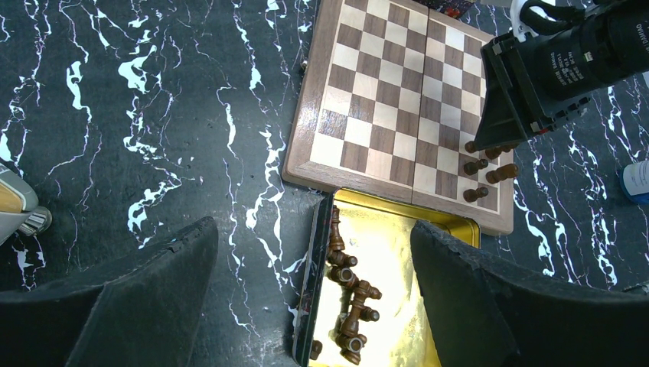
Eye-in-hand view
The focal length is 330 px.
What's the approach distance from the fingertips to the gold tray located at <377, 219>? 12.7 centimetres.
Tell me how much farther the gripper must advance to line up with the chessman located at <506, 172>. 17.5 centimetres.
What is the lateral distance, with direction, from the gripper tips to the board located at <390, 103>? Right 8.8 centimetres.
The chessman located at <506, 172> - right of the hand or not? Yes.
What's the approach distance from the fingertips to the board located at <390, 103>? 24.4 centimetres.
